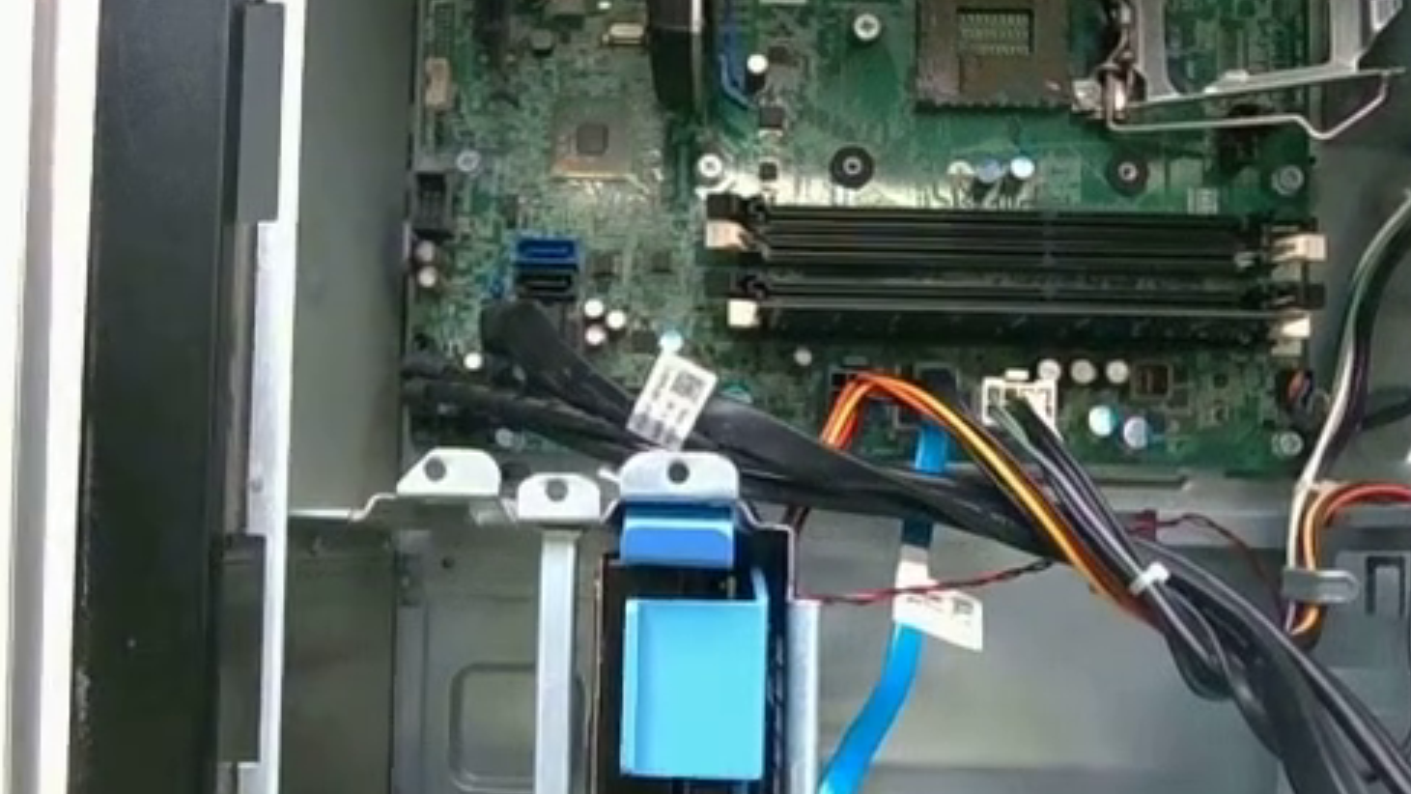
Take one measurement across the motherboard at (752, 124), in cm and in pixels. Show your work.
Real size ~ 24.1 cm
Opposite edges: (418, 117), (1308, 138)
Apparent size = sqrt((1308 - 418)**2 + (138 - 117)**2) = 890 px
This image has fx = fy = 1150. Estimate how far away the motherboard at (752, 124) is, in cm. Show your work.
Depth = focal length * real size / apparent size = 1150 * 24.1 / 890 = 31.1 cm
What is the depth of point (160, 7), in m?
0.158
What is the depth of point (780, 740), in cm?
18.0
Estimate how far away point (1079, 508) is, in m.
0.255
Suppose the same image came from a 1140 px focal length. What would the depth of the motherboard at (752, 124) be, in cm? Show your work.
Depth = focal length * real size / apparent size = 1140 * 24.1 / 890 = 30.9 cm
